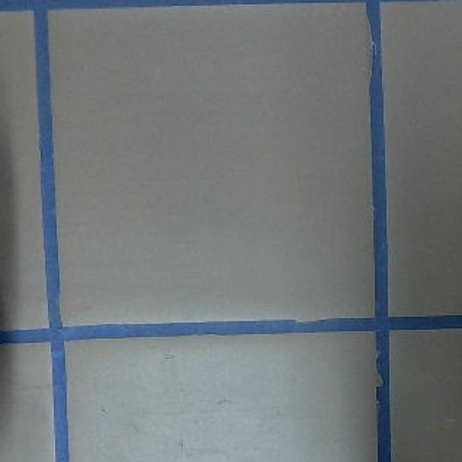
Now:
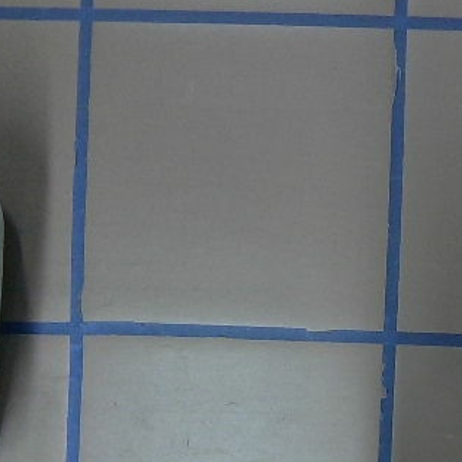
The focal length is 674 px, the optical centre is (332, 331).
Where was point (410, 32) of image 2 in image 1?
[383, 5]
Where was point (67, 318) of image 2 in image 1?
[46, 325]
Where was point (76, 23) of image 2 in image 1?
[30, 13]
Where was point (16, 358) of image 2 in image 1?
out of view
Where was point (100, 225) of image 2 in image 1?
[74, 226]
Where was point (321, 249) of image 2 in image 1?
[306, 237]
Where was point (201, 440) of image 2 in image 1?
[194, 441]
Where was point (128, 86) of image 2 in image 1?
[92, 77]
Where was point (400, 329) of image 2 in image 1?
[392, 314]
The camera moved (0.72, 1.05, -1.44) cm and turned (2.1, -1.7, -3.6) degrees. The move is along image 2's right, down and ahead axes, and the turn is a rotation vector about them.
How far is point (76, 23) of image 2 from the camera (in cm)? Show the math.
Same point in image 1: (30, 13)
Lens distortion: small
With the camera's turn undone = (30, 13) rotated by (-2.1, 1.7, 3.6) degrees = (78, 29)
Disparity in y = 29 - 23 = 6 px, too small to triangulate
Depth ≈ 51.6 cm
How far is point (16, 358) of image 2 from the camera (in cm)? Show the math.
Same point in image 1: out of view, so can't triangulate
Depth ≈ 52.2 cm
